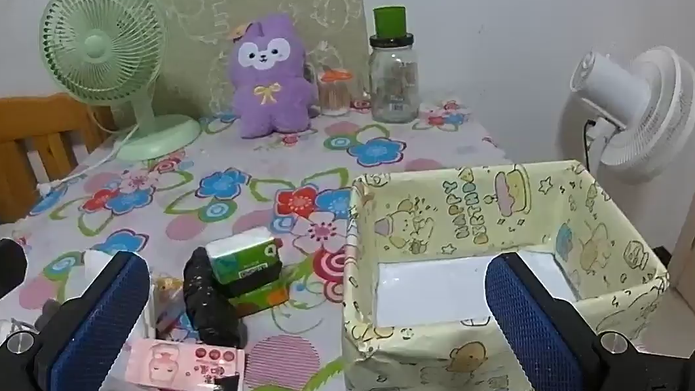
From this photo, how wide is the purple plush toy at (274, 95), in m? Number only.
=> 0.128
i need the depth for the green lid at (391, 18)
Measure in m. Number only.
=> 0.605
